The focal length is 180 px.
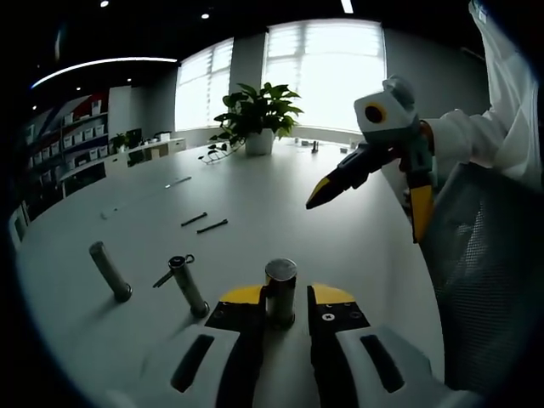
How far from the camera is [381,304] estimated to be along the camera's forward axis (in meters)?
0.14

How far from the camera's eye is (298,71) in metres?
1.99

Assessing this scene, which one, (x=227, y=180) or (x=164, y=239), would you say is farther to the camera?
(x=227, y=180)

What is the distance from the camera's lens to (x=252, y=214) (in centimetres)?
30.2

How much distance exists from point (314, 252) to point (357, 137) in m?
2.26

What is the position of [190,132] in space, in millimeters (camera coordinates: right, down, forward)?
(-1964, -1607, 3199)

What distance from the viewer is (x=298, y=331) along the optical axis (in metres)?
0.12

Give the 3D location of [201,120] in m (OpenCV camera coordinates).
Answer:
(-1.655, -1.759, 3.022)

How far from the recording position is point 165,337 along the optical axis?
0.10m

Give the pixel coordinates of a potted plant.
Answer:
(259, 115)

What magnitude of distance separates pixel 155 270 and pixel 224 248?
0.10 meters

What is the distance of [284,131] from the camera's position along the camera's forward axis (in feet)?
2.77

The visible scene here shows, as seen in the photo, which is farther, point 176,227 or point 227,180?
point 227,180

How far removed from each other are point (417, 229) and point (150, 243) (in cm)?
31.7

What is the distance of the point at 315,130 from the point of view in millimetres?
2237

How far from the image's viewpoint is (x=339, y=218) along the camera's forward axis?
303mm

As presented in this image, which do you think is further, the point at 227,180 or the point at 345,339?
the point at 227,180

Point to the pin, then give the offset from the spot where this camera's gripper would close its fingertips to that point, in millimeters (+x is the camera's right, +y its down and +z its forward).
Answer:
(280, 288), offset (-5, -9, -13)

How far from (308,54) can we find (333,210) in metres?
2.62
